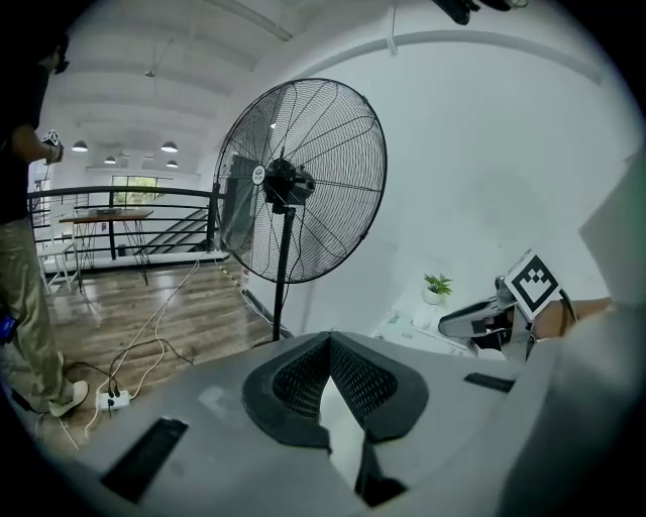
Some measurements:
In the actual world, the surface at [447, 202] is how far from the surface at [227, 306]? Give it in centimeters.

167.3 cm

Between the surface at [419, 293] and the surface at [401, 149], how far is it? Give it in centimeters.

56.3 cm

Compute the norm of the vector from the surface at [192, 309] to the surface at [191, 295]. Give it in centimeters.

23.9 cm

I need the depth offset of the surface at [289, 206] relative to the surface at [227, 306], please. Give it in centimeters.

-67.8 cm

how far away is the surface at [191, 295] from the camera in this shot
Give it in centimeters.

118.4 cm

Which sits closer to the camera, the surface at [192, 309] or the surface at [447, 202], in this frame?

The surface at [447, 202]

